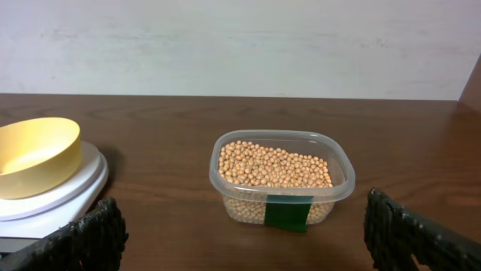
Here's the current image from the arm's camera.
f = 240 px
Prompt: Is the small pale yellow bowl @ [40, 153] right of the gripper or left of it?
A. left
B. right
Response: A. left

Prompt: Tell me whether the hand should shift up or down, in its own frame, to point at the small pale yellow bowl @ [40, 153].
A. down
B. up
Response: A. down

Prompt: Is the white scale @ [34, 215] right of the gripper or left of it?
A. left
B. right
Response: A. left

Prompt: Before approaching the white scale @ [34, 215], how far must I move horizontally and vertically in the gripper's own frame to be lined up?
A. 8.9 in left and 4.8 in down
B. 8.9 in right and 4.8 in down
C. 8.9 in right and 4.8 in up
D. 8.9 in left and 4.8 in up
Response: A. 8.9 in left and 4.8 in down

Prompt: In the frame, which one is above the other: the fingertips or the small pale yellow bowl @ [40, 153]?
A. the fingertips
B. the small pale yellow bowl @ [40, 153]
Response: B. the small pale yellow bowl @ [40, 153]

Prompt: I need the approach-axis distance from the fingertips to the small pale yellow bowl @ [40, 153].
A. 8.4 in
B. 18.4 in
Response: A. 8.4 in

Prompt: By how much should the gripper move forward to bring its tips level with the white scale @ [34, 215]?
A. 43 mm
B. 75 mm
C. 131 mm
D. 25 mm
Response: C. 131 mm

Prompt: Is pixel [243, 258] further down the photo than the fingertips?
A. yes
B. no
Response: A. yes

